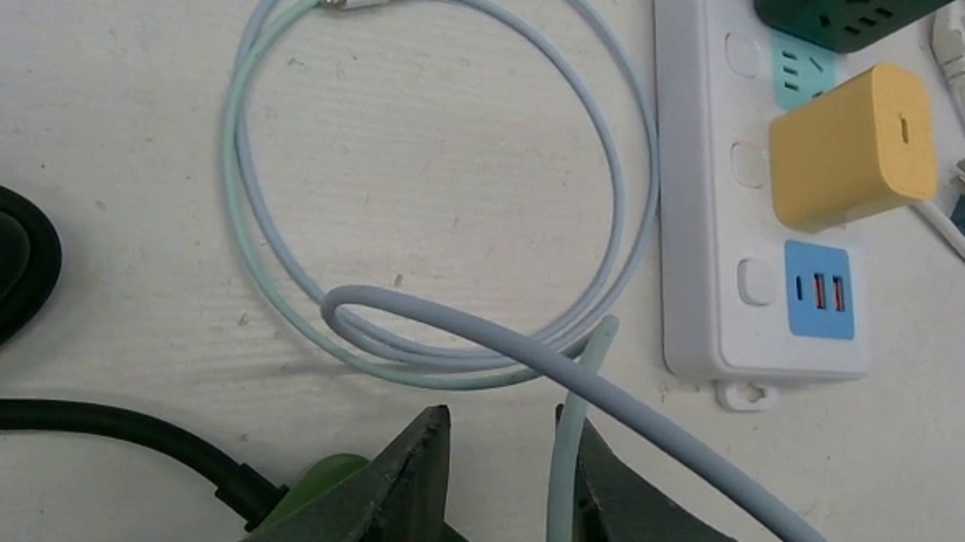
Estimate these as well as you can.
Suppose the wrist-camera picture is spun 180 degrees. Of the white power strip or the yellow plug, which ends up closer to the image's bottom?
the yellow plug
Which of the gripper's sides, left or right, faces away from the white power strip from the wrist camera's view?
left
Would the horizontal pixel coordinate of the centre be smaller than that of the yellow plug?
yes
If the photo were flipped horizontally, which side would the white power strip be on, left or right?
left
